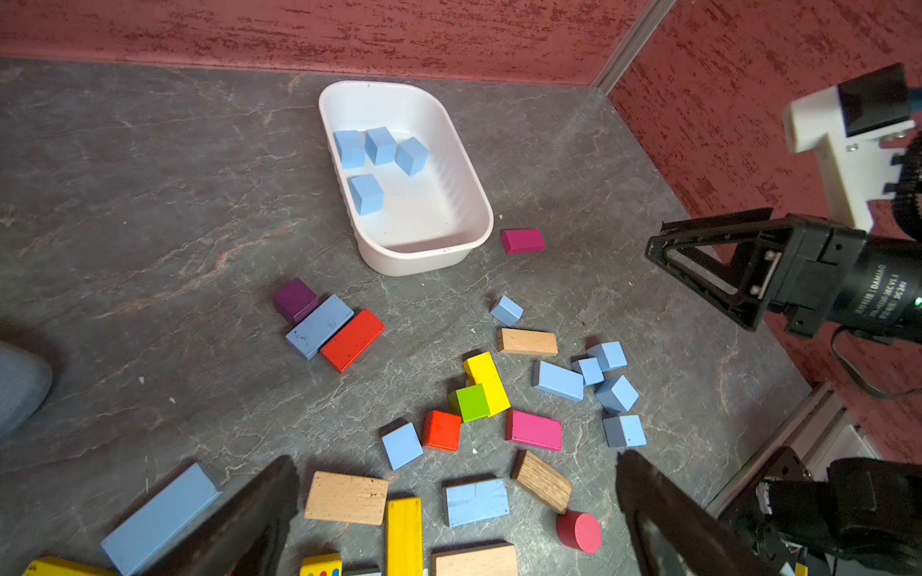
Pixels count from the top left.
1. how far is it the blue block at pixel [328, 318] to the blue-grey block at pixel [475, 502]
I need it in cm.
21.6
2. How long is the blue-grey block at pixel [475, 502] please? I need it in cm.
6.0
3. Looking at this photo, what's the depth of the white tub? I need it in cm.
43.7
